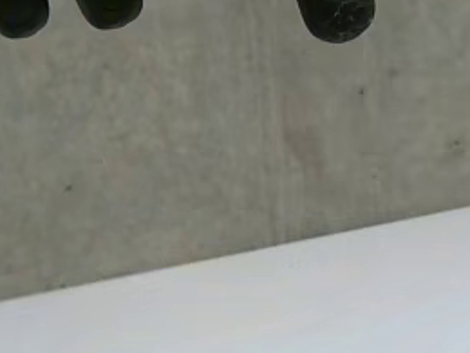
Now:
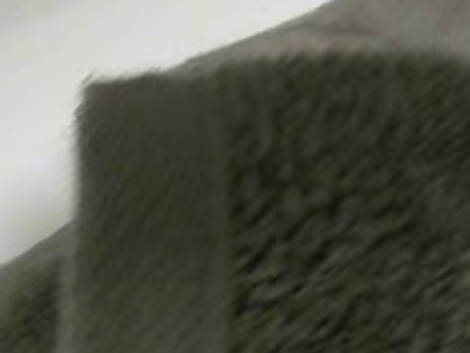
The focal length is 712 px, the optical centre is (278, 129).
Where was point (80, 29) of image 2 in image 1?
out of view
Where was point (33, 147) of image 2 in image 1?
out of view
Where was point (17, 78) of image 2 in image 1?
out of view
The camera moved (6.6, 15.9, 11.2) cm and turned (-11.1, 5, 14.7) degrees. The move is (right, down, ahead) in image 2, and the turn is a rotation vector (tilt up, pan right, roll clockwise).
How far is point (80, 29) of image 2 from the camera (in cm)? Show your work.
Same point in image 1: out of view, so can't triangulate
Depth ≈ 45.8 cm
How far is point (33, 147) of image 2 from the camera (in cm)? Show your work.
Same point in image 1: out of view, so can't triangulate
Depth ≈ 34.0 cm
